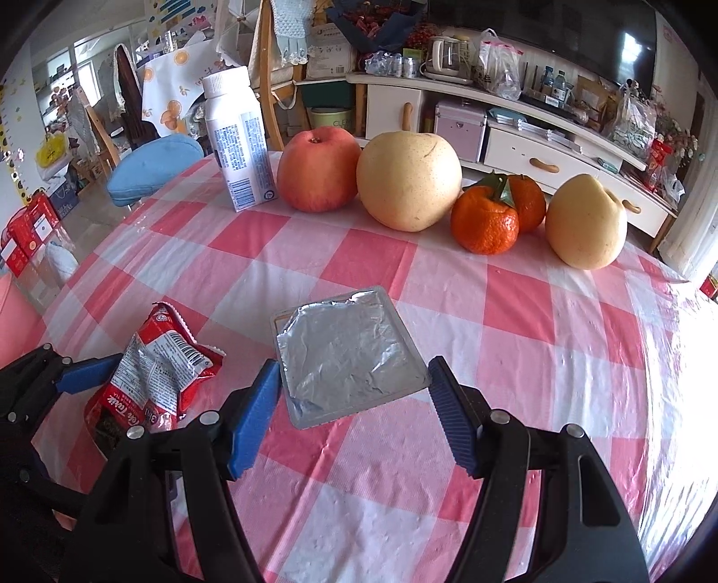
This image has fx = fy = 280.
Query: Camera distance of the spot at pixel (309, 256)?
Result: 19.0 cm.
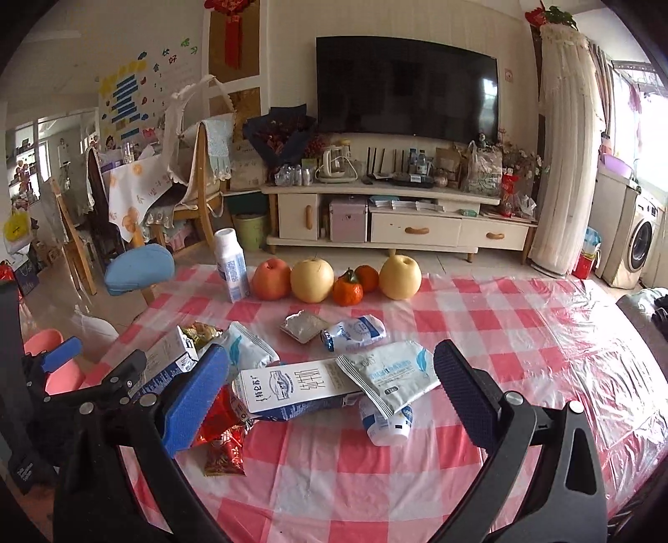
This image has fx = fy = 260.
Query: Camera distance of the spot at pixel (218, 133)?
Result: 117.4 cm.
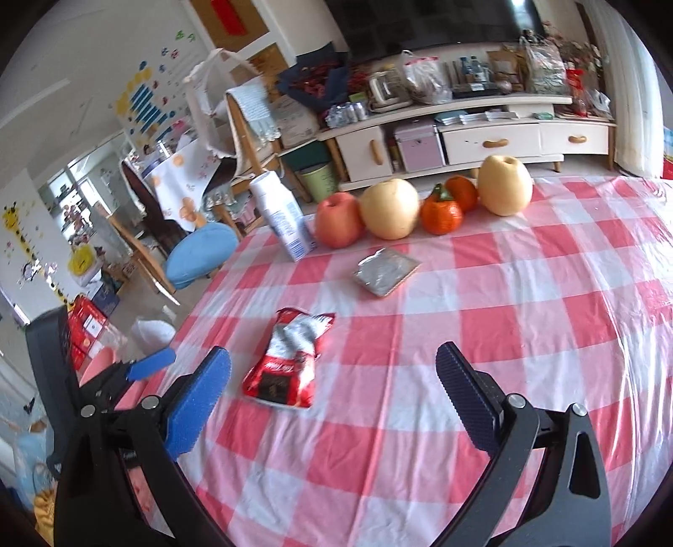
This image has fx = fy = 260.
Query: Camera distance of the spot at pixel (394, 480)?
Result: 13.4 cm.
